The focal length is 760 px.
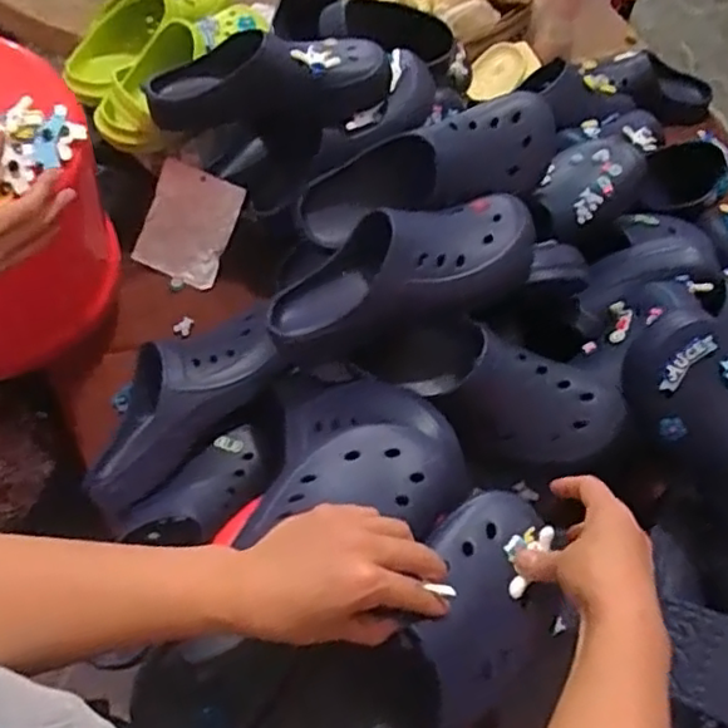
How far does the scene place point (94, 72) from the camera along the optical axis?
39.83 inches

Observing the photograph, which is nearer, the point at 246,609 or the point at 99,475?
the point at 246,609

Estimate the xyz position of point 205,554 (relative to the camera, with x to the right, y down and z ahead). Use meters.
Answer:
(-0.099, 0.118, 0.469)

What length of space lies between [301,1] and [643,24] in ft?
6.11

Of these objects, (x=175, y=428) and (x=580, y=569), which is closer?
(x=580, y=569)

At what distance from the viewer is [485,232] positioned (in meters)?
0.76

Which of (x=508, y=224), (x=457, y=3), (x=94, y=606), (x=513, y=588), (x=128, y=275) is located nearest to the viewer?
(x=94, y=606)

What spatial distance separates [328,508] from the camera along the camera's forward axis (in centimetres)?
50.2

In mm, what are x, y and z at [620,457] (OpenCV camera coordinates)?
(252, 92, 743)

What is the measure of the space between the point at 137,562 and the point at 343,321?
342 mm

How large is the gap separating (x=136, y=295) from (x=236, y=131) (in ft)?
0.85

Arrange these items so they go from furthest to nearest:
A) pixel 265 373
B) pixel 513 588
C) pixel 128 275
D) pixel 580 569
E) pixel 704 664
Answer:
pixel 128 275 > pixel 265 373 > pixel 704 664 > pixel 513 588 > pixel 580 569

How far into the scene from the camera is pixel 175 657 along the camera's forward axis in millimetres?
548

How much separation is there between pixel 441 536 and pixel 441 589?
0.08m

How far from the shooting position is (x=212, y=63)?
0.89 meters

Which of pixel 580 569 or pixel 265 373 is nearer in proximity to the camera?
pixel 580 569

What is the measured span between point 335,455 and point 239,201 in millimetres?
498

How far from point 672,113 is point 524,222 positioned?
73.4 cm

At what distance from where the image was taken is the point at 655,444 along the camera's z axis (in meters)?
0.73

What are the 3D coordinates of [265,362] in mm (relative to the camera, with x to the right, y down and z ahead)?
(-111, -2, 851)

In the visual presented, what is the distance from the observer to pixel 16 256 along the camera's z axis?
26.54 inches

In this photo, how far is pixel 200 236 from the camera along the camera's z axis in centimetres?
100.9

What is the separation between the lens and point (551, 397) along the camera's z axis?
72.8cm
